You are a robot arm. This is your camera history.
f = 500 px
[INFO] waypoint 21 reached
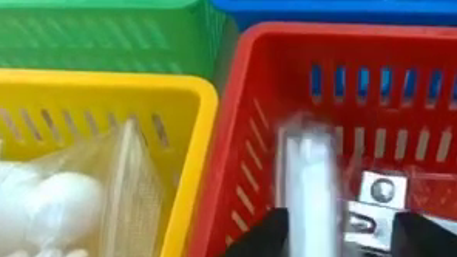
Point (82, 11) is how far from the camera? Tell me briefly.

That's 16 centimetres.

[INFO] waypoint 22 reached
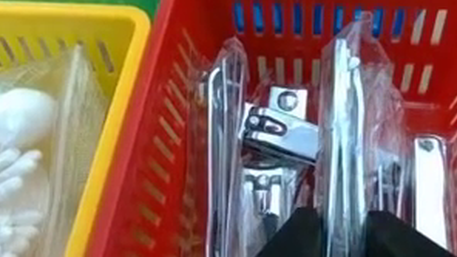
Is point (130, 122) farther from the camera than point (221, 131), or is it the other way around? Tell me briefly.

Point (221, 131) is more distant.

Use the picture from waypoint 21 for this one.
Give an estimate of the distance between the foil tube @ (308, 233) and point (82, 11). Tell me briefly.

Close to 10 centimetres.

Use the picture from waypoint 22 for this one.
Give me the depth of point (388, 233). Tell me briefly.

Around 9 centimetres.

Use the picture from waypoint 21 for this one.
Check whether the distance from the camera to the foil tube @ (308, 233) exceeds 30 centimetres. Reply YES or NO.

NO

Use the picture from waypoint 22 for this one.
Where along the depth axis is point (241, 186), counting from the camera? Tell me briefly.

The camera is 16 centimetres from point (241, 186).

